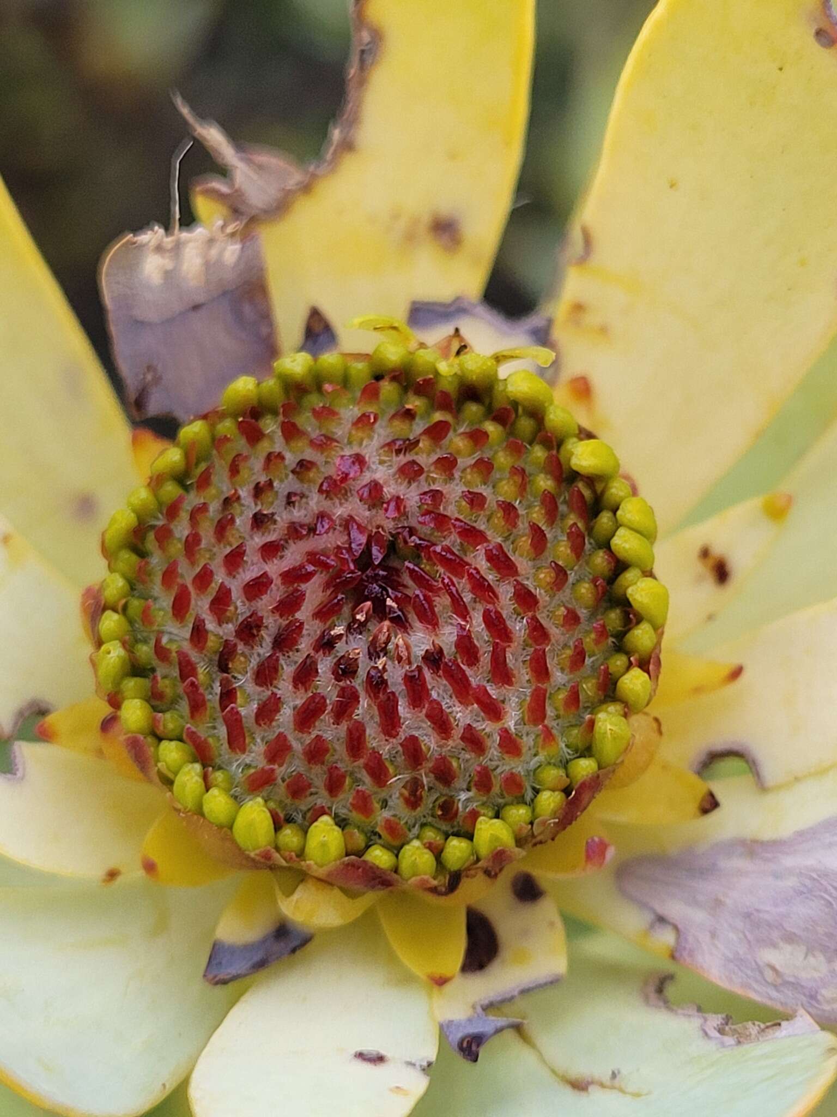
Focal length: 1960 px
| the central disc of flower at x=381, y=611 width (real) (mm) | 31 |
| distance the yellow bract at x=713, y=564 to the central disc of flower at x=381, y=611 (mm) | 21 |
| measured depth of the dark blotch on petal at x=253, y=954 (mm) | 105 |
